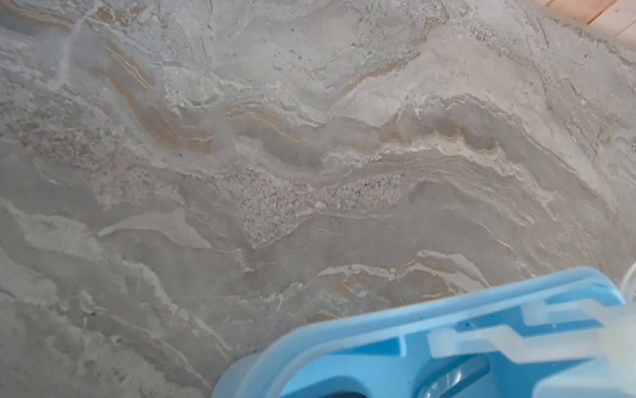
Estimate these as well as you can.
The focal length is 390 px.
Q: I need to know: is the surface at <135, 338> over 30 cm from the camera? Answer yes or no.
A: No
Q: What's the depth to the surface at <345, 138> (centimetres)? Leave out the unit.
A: 19.9
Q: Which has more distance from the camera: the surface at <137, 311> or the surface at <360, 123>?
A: surface at <360, 123>
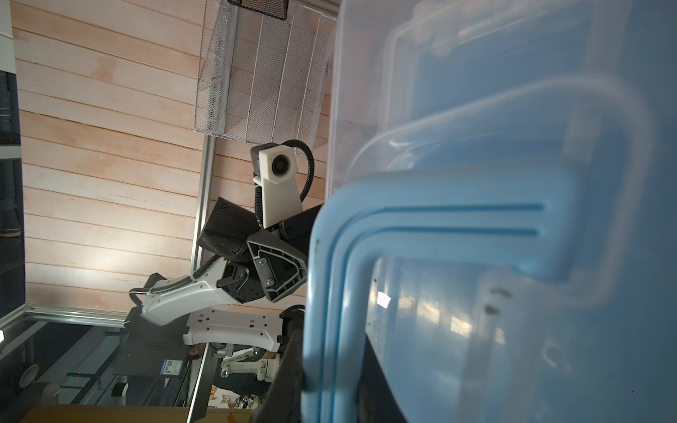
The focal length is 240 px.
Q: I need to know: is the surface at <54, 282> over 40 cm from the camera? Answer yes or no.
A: Yes
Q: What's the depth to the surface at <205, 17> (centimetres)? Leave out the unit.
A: 56.2
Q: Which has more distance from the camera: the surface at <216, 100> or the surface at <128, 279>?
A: surface at <128, 279>
